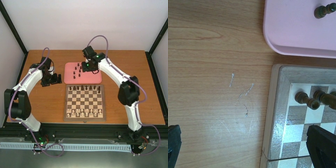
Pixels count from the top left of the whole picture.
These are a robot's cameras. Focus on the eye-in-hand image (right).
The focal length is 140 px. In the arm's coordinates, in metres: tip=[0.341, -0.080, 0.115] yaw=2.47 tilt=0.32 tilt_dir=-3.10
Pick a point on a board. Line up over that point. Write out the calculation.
Board: pixel (276, 112)
Going straight down, the gripper lands at: (225, 93)
Offset right in the picture ≈ 0.066 m
Offset up in the picture ≈ -0.025 m
Picture right, in the arm's axes = (cos(yaw), sin(yaw)) = (cos(2.47), sin(2.47)) = (-0.783, 0.622)
Picture up, in the arm's axes = (-sin(yaw), cos(yaw)) = (-0.622, -0.783)
Move = offset right × picture right + offset up × picture up = 0.066 × (-0.783, 0.622) + (-0.025) × (-0.622, -0.783) = (-0.036, 0.061) m
Goal = tip + move = (0.341, -0.080) + (-0.036, 0.061) = (0.305, -0.019) m
Length of the move = √((-0.036)² + 0.061²) = 0.071 m
Lined up to begin with (within 0.02 m)? 0.071 ≥ 0.02, so no
